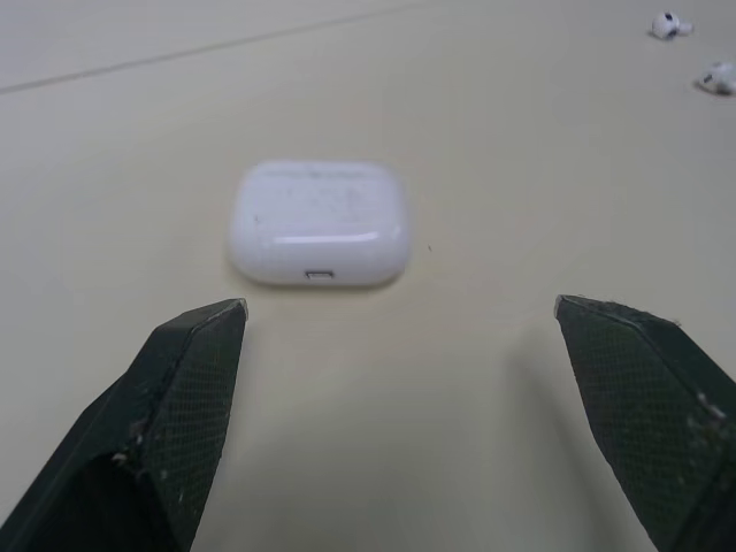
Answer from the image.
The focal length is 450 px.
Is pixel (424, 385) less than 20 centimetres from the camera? yep
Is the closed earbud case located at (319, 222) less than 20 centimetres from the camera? yep
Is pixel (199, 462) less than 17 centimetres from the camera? yep
